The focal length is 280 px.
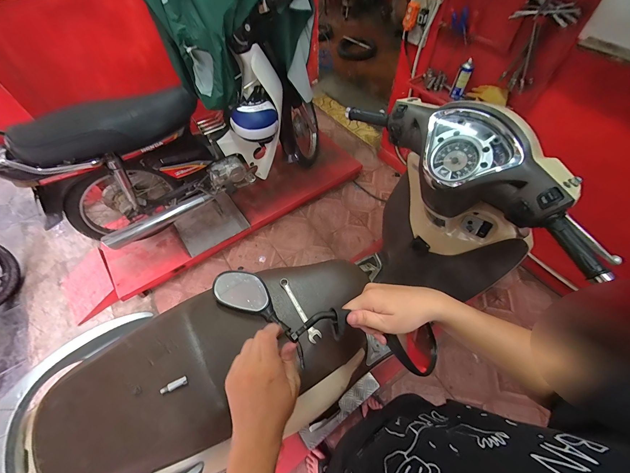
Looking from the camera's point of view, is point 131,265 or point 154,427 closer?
point 154,427

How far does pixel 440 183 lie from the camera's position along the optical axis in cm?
61.1

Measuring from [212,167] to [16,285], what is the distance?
5.093ft

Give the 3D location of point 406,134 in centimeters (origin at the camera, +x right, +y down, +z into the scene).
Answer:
(22.0, -24.4, 66.6)

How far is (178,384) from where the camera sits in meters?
0.521

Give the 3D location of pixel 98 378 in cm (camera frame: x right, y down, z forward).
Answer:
(-40.4, 26.5, 51.6)

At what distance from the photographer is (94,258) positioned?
1.670 meters

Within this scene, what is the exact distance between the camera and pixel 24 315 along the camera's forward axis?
169.2cm

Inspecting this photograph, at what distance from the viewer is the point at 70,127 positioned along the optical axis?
1.066m

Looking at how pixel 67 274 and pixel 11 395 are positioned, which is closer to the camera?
pixel 11 395

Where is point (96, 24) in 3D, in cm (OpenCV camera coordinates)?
(-131.1, -126.8, 165.8)

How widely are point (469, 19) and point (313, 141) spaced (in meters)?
1.093

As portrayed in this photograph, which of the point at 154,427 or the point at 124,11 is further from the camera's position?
the point at 124,11

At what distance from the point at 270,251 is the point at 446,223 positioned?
1.208 meters

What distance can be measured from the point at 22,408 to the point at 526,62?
1.847 meters

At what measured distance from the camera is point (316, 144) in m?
2.093

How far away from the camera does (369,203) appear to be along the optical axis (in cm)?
201.5

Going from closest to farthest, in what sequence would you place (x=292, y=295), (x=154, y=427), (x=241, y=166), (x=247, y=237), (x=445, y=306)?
(x=445, y=306) < (x=154, y=427) < (x=292, y=295) < (x=241, y=166) < (x=247, y=237)

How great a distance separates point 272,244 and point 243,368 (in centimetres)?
150.1

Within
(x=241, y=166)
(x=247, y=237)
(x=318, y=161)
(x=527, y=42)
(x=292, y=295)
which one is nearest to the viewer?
(x=292, y=295)

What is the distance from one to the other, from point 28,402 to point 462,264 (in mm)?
1077

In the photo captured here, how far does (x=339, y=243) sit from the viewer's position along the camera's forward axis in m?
1.866

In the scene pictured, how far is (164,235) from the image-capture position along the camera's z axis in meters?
1.721
